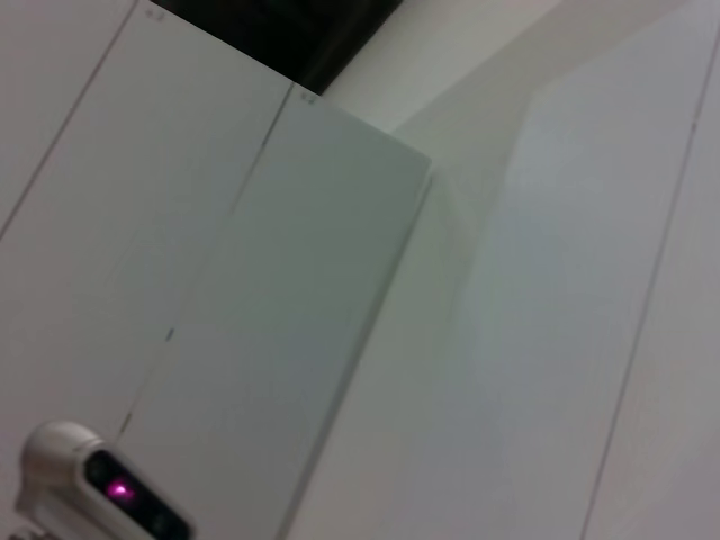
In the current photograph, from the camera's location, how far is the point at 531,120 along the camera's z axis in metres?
1.059

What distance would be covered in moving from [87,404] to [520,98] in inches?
34.03

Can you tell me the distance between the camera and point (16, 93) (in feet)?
3.652

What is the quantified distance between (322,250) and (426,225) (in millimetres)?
203

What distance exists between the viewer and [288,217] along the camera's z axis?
50.03 inches

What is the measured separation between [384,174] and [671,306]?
2.526 ft

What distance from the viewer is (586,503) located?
64.6 cm

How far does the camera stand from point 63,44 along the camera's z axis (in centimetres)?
114.5

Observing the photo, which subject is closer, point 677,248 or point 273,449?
point 677,248

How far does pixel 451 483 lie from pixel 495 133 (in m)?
0.593

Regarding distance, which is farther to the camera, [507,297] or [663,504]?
[507,297]

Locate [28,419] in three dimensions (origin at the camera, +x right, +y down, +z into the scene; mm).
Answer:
(-533, 231, 1082)

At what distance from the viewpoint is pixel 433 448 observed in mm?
912

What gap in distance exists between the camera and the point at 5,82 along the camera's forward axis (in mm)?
1108

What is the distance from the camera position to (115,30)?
1177 millimetres

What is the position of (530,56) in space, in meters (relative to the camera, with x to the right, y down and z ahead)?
(0.275, -0.364, 1.159)

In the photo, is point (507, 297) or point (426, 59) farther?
point (426, 59)
